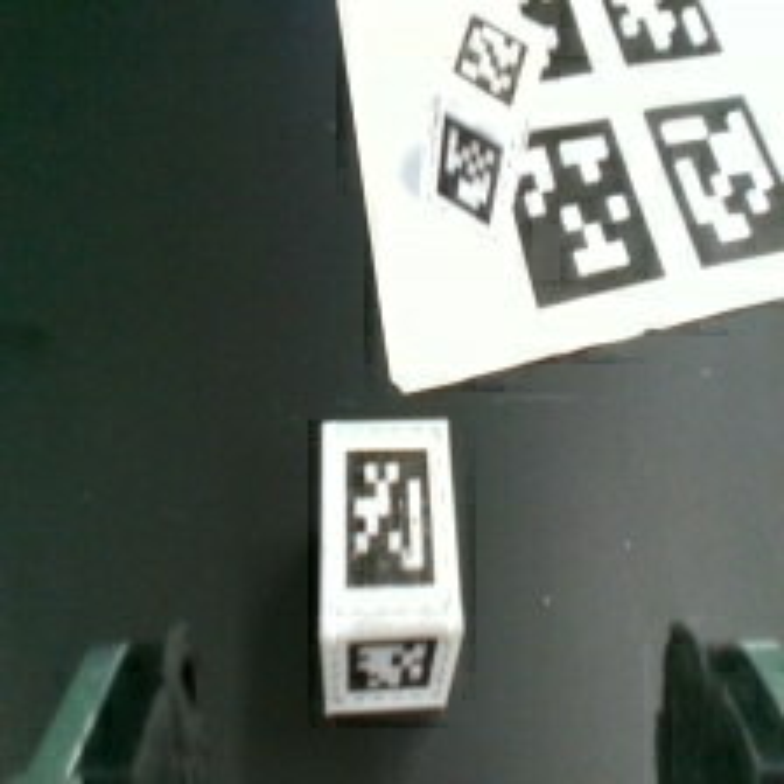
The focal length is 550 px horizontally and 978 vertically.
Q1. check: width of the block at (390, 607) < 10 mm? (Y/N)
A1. N

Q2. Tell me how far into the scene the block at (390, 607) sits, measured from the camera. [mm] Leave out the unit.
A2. 119

